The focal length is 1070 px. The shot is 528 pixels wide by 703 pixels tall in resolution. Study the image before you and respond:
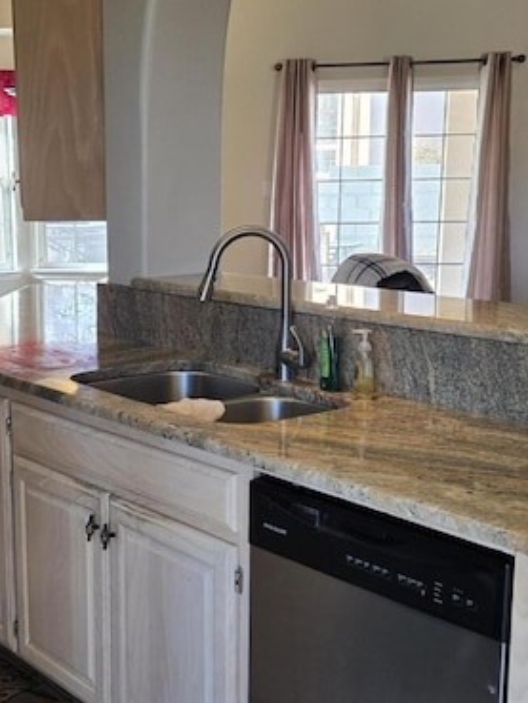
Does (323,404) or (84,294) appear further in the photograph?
(84,294)

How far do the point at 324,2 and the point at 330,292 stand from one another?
450 cm

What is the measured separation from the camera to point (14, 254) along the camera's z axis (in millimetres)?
8490

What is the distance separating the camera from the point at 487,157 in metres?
6.79

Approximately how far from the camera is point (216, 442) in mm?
2148

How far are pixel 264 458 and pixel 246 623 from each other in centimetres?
36

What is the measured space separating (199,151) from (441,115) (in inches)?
154

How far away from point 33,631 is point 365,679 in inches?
48.3

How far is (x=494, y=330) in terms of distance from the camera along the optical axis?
2.40 meters

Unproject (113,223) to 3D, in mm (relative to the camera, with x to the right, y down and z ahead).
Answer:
(-499, -421, 3504)

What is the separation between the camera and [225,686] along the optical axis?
223 centimetres

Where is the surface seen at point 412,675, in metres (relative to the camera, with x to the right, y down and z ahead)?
(0.25, 0.55, 1.83)

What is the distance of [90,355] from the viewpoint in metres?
3.12

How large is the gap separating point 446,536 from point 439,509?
47mm

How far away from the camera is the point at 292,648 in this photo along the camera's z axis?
6.75 feet

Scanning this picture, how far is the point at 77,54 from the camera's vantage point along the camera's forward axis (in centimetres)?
341

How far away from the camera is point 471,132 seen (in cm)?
697

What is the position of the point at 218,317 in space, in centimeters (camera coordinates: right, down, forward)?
(-14, -10, 313)

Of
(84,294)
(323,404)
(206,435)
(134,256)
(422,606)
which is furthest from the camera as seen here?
(84,294)

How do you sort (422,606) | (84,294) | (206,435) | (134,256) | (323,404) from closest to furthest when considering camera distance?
(422,606) < (206,435) < (323,404) < (134,256) < (84,294)

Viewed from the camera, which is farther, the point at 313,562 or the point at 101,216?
the point at 101,216

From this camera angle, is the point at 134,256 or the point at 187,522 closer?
the point at 187,522

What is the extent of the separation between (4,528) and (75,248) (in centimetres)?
598
